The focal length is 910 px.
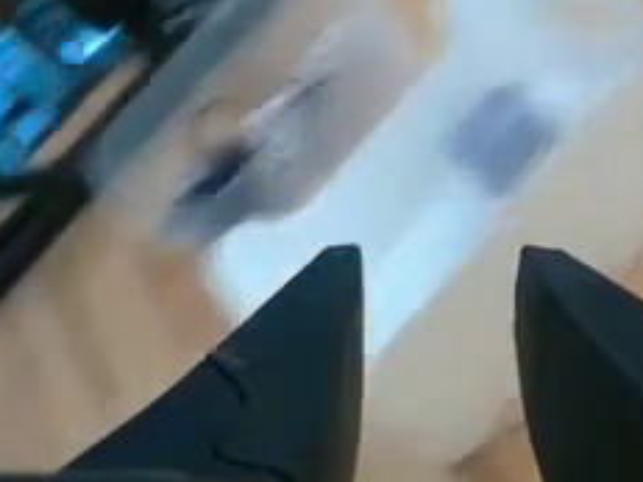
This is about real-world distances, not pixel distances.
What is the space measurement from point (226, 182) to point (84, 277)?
0.194 metres

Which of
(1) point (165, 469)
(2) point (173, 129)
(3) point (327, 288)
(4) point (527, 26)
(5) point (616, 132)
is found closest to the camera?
(1) point (165, 469)

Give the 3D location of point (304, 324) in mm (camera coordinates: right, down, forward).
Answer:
(-1, 7, 83)

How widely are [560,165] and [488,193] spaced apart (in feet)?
0.425

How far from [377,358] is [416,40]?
1.010 feet

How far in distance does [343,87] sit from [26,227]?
32.8cm

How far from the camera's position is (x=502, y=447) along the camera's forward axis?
36.5 cm

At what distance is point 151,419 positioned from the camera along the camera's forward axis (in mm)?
68

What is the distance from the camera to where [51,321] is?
0.691 m

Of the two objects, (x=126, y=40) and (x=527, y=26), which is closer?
(x=527, y=26)

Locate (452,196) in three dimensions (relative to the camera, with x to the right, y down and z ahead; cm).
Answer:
(6.7, -2.3, 45.9)

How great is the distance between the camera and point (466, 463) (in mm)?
373

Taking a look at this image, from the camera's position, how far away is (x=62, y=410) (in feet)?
1.990

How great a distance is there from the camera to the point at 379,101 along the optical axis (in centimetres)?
57.1

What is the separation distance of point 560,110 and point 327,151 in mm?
183

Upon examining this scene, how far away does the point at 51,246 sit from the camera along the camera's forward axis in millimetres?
769

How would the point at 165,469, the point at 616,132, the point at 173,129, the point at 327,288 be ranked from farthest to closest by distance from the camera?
the point at 173,129, the point at 616,132, the point at 327,288, the point at 165,469

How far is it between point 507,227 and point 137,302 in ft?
1.167

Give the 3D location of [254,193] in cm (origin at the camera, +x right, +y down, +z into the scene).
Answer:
(-4.1, -3.0, 56.6)

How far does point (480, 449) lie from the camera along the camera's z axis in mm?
372

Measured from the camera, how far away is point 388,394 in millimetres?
337

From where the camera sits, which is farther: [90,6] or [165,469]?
[90,6]

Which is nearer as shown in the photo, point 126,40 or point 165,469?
point 165,469
